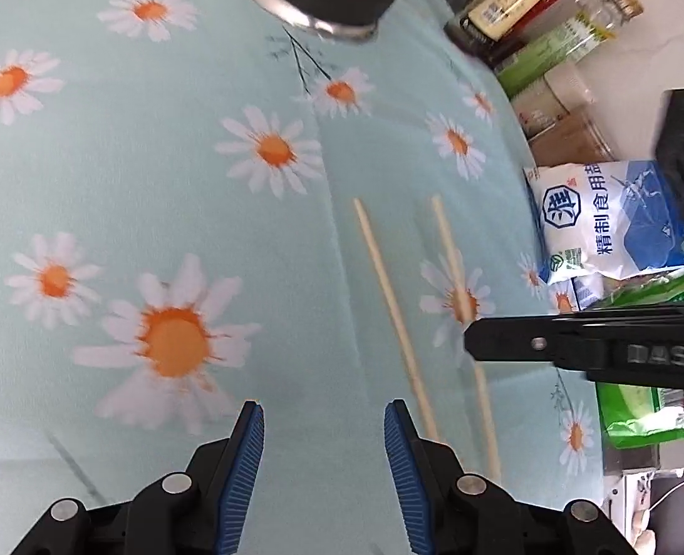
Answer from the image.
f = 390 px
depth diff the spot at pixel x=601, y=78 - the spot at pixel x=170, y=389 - 8 inches.
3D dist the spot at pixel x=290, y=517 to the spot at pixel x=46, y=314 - 5 inches.
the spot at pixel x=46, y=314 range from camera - 4 inches.
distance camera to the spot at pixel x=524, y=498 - 8 inches.
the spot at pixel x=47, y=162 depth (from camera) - 5 inches.
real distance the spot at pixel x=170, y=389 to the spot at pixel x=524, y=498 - 9 inches.
